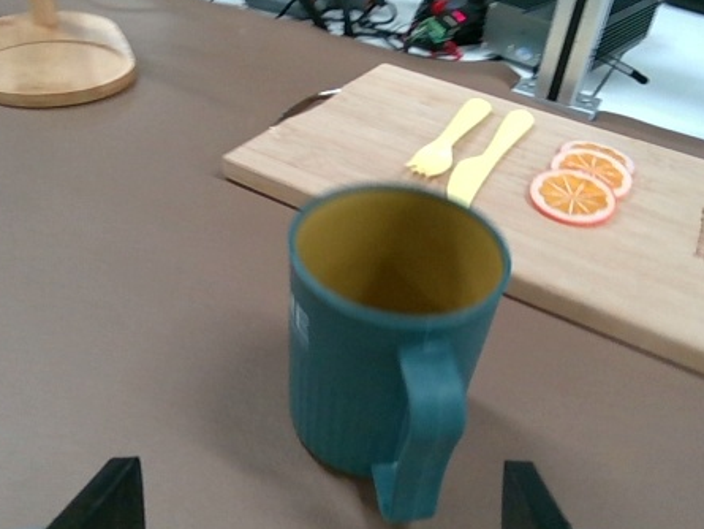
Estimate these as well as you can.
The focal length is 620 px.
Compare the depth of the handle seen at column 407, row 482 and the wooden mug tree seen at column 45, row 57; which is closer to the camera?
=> the handle
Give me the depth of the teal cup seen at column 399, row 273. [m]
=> approximately 0.269 metres
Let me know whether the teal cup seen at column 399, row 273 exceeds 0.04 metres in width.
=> yes
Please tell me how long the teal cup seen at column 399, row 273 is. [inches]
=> approximately 4.6 inches
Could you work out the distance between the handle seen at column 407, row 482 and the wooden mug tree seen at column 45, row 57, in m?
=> approximately 0.518 metres
